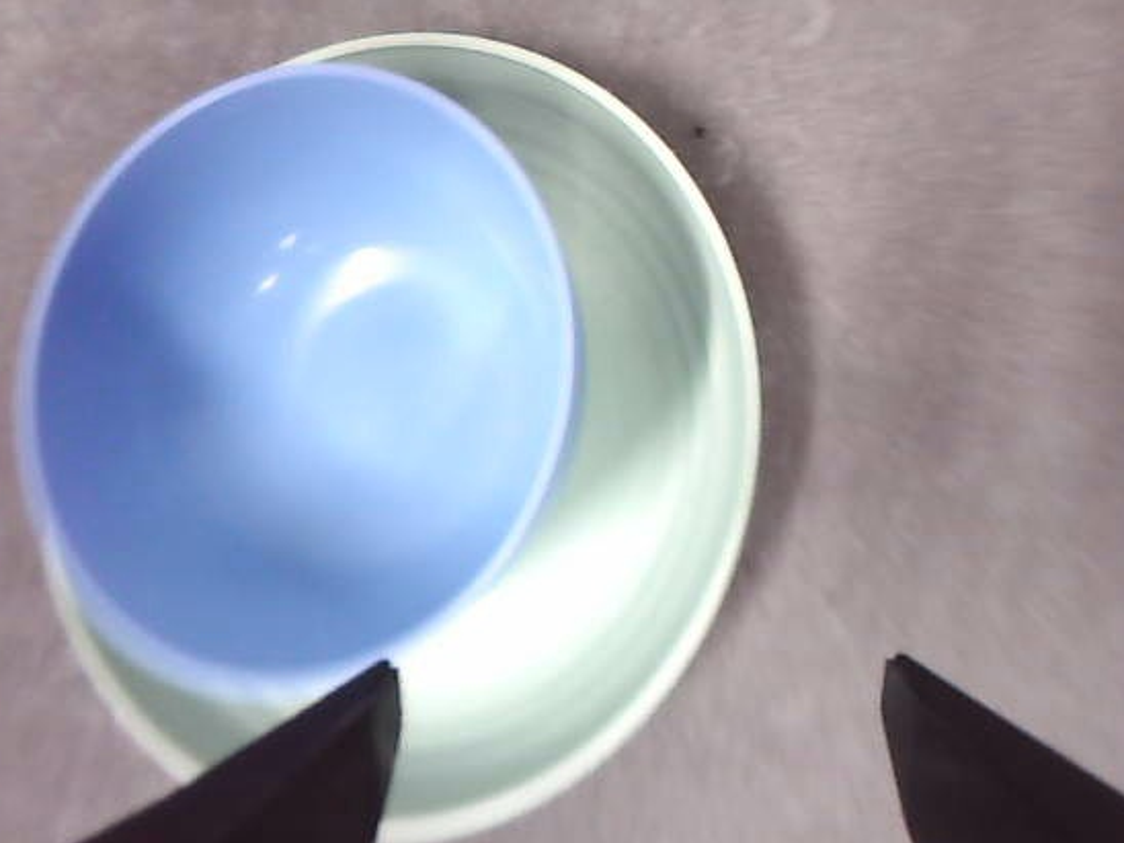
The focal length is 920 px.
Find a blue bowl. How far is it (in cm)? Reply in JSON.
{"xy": [298, 392], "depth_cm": 26.9}
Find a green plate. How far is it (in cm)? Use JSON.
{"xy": [548, 673], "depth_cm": 23.6}
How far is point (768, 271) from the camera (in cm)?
24.1
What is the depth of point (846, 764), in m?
0.222
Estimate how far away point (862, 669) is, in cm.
22.3
